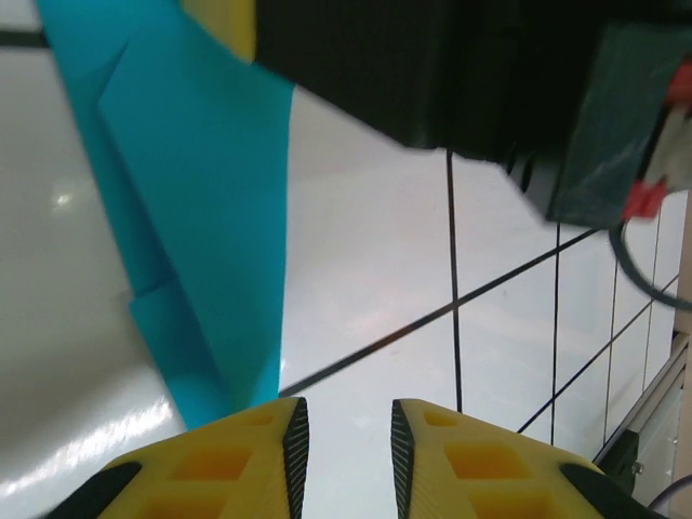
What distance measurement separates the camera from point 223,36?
8.0cm

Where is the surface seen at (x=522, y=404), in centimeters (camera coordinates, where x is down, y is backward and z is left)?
(8.3, -24.8, -10.4)

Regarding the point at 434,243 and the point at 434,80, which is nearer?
the point at 434,80

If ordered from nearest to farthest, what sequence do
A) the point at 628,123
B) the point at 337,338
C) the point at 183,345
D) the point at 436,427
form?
the point at 628,123
the point at 436,427
the point at 183,345
the point at 337,338

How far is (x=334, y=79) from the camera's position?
0.238 feet

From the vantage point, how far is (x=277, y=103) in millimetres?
118

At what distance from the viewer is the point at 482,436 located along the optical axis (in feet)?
0.233

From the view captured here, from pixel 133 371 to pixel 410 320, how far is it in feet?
0.336

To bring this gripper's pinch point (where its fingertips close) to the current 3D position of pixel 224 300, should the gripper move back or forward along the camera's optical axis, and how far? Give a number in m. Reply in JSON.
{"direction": "forward", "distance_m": 0.022}

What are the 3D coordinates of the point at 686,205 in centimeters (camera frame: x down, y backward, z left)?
(-5.7, -43.2, -34.9)

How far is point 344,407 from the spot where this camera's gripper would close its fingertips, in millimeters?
62

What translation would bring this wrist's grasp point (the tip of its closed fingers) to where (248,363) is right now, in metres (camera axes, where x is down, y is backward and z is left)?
(-0.005, -0.030, 0.029)

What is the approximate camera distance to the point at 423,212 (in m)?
0.167

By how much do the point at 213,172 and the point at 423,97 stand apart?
61 millimetres

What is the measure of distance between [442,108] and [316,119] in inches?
2.48

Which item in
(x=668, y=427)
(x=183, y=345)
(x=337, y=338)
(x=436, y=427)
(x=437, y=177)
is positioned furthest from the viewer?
(x=668, y=427)

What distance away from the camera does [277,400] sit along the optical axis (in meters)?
0.087

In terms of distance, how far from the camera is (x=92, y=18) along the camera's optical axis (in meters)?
0.088

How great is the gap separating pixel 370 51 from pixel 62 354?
90 mm

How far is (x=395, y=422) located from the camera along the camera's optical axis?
89mm

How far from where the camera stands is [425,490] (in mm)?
61

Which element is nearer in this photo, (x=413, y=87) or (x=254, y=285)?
(x=413, y=87)

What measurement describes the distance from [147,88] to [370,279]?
90 mm

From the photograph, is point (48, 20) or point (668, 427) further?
point (668, 427)

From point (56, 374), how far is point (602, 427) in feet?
1.313

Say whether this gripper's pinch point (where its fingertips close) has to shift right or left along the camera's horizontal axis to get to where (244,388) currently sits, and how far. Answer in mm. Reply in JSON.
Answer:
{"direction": "left", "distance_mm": 30}

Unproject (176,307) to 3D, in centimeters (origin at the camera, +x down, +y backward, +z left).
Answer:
(1.2, -10.8, 4.2)
